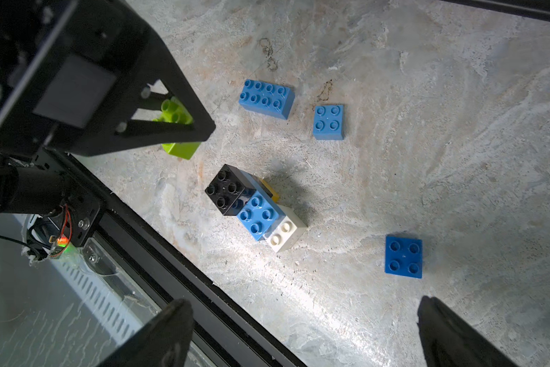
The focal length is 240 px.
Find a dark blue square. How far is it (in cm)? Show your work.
Position in the image: (404, 257)
Opposite edges: (385, 256), (422, 257)
Span in pixels = √((422 − 385)² + (257 − 256)²) = 37 px
Physical span ≈ 3.2 cm
Depth = focal length × physical span ÷ span in pixels = 240 × 3.2 ÷ 37 = 20.8 cm
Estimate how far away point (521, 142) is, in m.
0.22
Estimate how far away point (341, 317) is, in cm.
24.1
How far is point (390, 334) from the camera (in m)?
0.23
